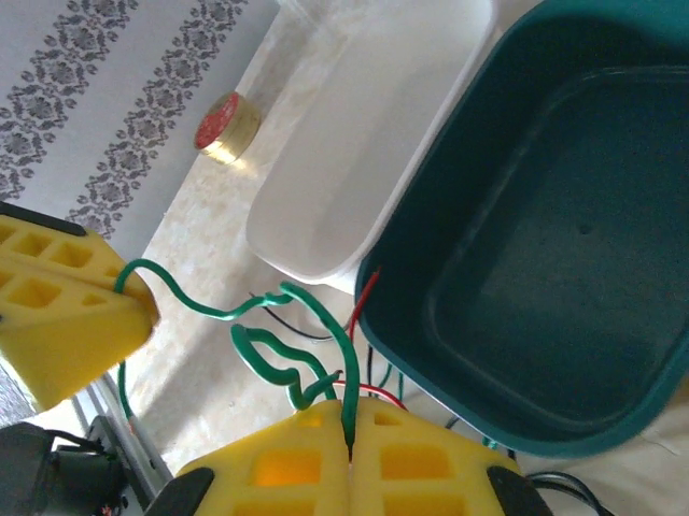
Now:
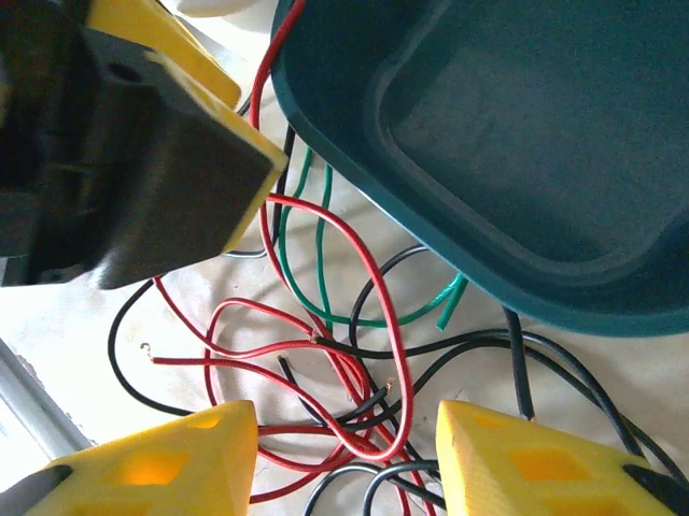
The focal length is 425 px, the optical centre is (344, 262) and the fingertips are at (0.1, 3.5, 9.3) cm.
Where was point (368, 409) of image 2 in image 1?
out of view
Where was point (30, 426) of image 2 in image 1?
out of view
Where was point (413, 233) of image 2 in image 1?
[448, 407]
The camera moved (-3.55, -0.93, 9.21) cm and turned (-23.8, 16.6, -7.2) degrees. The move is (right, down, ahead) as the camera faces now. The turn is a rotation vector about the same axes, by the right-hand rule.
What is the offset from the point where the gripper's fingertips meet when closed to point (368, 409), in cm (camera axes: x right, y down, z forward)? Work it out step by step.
Match in image 1: out of view, so can't triangulate
Estimated depth ~ 17.1 cm
Right of the camera = (x - centre x) * depth / focal length = (368 - 344) * 17.1 / 425 = 1.0 cm
Down from the camera = (y - centre y) * depth / focal length = (409 - 262) * 17.1 / 425 = 5.9 cm
Offset = (right, down, depth) - fingertips = (1.0, 5.9, 17.1) - (0.1, 3.5, 9.3) = (0.9, 2.4, 7.8) cm
Is that point where the fingertips would close? no
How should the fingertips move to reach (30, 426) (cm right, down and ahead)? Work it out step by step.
Match in image 1: out of view, so can't triangulate
Estimated depth ~ 25.1 cm
Right of the camera ~ -18.8 cm
Down from the camera ~ 9.8 cm
Offset = (right, down, depth) - fingertips = (-18.8, 9.8, 25.1) - (0.1, 3.5, 9.3) = (-18.9, 6.3, 15.8) cm
Is that point where the fingertips would close? no
